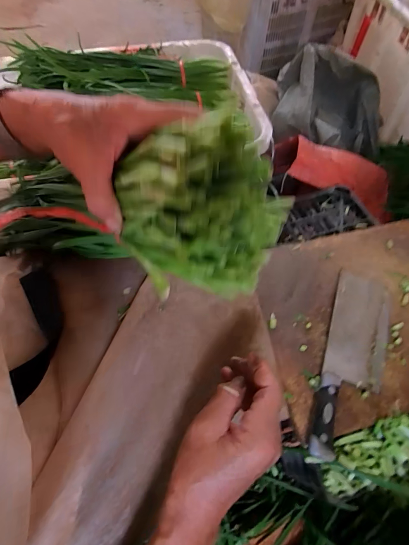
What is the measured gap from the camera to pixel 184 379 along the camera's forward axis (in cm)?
28.3

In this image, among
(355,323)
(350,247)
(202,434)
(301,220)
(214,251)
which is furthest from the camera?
(301,220)

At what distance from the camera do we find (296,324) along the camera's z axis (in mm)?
439

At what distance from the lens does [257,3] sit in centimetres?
95.7

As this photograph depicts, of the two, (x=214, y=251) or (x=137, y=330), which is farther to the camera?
(x=137, y=330)

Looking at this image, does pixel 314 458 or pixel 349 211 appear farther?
pixel 349 211

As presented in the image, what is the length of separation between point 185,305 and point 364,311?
299mm

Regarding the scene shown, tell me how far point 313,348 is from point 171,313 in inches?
9.28

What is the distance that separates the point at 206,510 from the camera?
0.199 meters

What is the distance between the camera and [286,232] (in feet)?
1.834

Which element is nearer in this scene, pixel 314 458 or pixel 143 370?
pixel 143 370

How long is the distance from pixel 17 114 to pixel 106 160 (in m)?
0.080

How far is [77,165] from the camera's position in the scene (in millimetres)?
207

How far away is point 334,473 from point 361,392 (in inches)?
4.18

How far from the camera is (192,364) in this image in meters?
0.291

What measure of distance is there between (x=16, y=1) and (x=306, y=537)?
8.591 feet

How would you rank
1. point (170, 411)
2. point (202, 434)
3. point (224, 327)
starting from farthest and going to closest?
point (224, 327), point (170, 411), point (202, 434)

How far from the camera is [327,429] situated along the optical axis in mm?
351

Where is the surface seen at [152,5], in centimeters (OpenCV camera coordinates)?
(-29.8, -152.1, 163.0)

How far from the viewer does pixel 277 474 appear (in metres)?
0.528

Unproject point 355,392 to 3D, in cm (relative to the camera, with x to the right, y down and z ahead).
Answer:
(20.5, 16.3, 38.9)

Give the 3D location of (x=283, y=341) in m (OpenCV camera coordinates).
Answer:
(0.118, 0.103, 0.427)

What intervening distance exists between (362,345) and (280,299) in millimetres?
132
